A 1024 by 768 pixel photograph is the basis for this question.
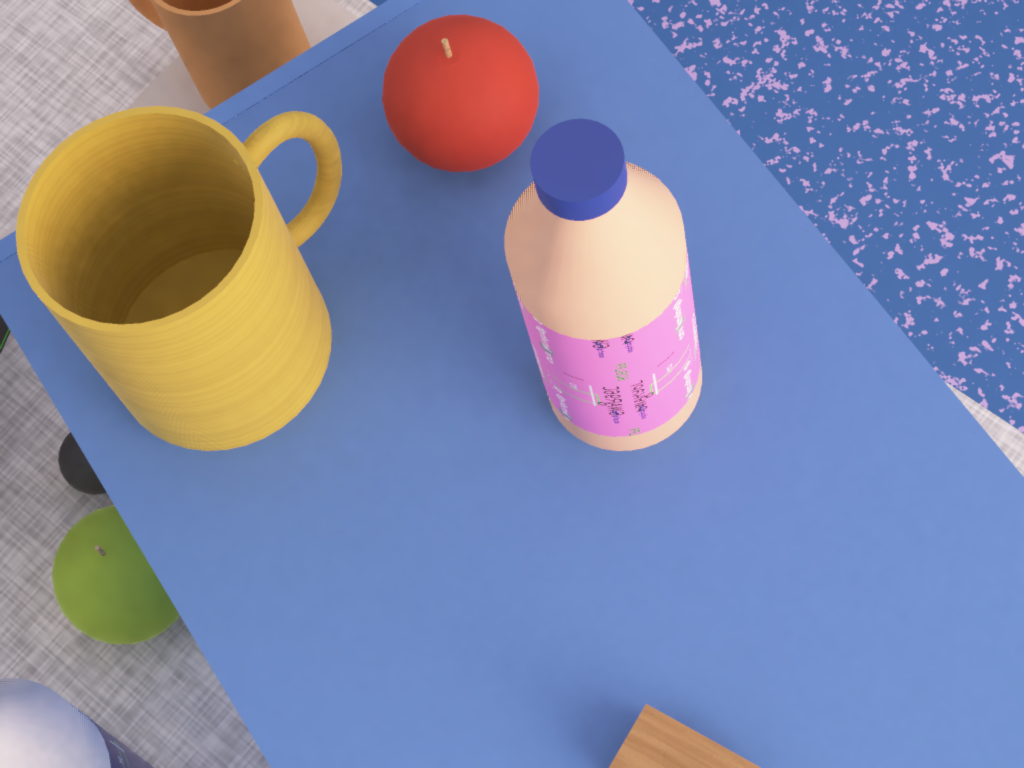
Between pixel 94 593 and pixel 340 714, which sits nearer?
pixel 340 714

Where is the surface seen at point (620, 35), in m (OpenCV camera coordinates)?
(0.046, -0.148, 0.875)

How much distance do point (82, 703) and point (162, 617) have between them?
7.5 cm

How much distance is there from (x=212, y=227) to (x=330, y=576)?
152 mm

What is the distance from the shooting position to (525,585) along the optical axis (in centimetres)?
78.4

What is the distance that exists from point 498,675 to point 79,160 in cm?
24.7

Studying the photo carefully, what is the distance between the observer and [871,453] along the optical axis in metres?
0.787

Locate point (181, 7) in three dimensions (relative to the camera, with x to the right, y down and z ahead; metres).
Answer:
(-0.193, -0.220, 1.204)

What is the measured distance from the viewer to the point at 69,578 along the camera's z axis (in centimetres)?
106.4

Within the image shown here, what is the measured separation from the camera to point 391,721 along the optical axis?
77.0 centimetres

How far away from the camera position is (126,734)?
1093 millimetres

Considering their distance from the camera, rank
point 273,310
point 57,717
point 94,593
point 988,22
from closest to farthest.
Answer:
point 273,310, point 57,717, point 94,593, point 988,22

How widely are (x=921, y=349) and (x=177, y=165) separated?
134.2cm

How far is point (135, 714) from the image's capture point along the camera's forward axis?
1.096 meters

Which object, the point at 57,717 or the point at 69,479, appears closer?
the point at 57,717

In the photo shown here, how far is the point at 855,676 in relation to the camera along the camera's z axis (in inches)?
29.67

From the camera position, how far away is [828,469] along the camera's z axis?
78.6cm
